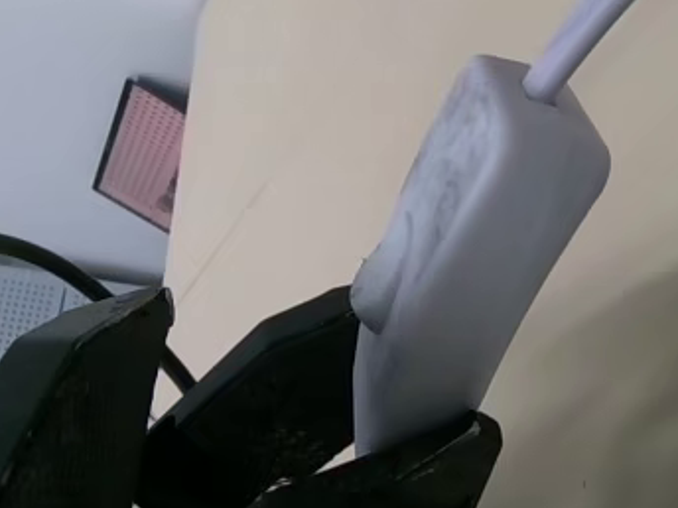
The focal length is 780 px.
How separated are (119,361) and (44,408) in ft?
0.06

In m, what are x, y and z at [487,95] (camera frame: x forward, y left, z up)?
(0.083, -0.016, 0.017)

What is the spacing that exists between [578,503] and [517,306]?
83 millimetres

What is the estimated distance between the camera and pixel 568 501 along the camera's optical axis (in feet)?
0.53

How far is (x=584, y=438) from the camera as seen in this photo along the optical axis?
159 millimetres

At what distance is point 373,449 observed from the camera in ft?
0.36

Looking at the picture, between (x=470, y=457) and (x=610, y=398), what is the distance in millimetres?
61

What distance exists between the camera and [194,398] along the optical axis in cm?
14.2

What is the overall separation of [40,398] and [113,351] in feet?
0.05

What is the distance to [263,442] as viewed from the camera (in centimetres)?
14.2

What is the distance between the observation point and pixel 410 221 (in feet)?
0.31

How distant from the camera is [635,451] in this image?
14.5 centimetres

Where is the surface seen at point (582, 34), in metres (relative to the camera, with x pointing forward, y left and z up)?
(0.080, -0.025, 0.023)

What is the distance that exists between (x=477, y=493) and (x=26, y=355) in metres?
0.07

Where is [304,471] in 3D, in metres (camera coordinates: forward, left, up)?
(0.146, 0.006, -0.041)

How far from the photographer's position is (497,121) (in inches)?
3.16

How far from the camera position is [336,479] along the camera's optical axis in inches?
4.03

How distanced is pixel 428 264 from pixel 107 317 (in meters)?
0.04
